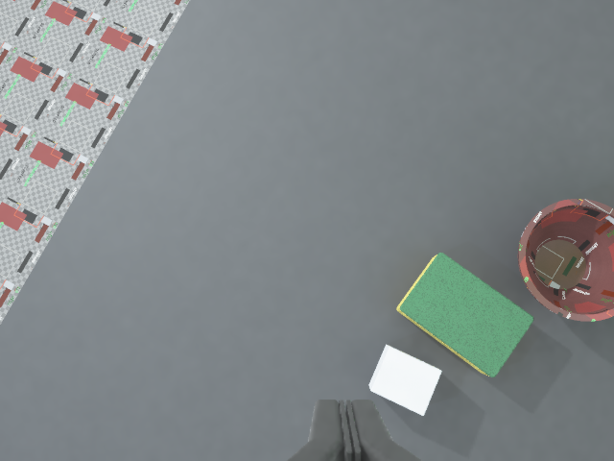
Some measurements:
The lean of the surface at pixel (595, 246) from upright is 35 deg.
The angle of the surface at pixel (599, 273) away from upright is 36 deg.
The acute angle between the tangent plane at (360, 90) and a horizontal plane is 0 deg.
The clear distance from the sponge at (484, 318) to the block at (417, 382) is 2 cm.
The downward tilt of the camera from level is 79 deg.
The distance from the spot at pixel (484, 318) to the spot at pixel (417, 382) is 7 cm.
